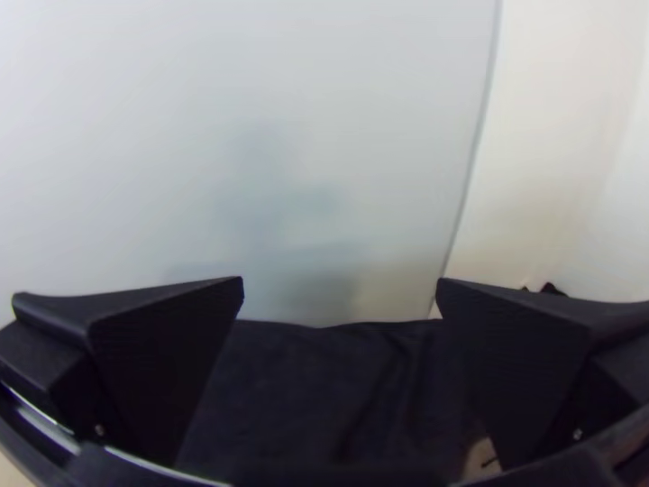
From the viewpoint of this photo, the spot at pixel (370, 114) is 408 mm away.
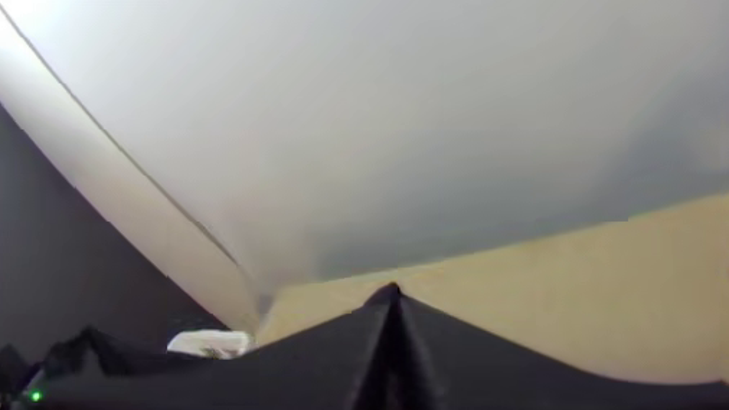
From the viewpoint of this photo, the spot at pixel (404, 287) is 762 mm away.
